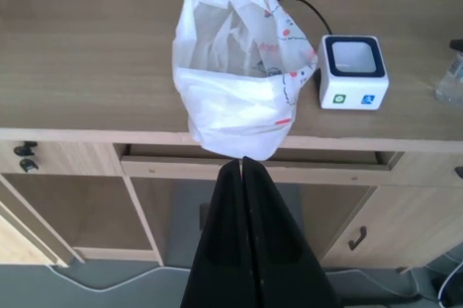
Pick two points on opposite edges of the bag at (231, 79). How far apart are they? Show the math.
Real size ≈ 19.6 cm
Opposite edges: (174, 79), (308, 79)
Size in pixels = 308 - 174 = 134 px
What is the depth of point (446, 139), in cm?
51.8
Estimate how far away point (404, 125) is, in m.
0.535
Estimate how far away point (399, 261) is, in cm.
98.9
